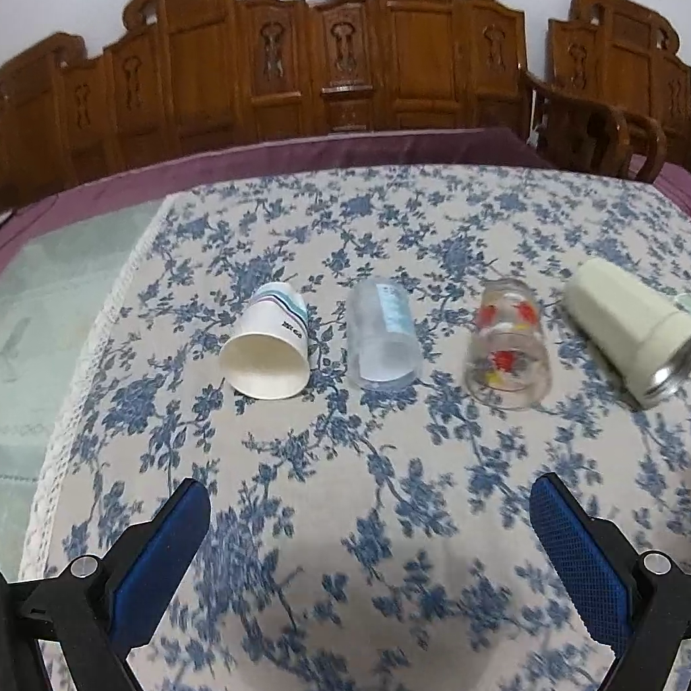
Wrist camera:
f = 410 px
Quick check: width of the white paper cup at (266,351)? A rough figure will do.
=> 6 centimeters
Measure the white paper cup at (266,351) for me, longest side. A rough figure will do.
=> 9 centimeters
